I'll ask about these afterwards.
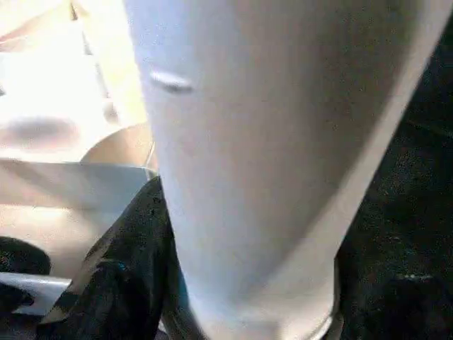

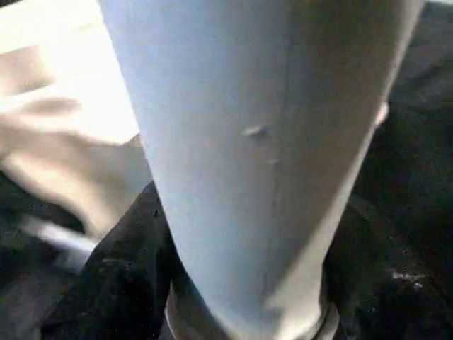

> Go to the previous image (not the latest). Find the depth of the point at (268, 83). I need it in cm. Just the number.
3.9
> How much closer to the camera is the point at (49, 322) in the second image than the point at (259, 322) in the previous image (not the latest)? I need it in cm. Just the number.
2.4
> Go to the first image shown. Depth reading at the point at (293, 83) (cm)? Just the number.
3.9
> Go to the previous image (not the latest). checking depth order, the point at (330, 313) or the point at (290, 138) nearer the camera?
point at (290, 138)
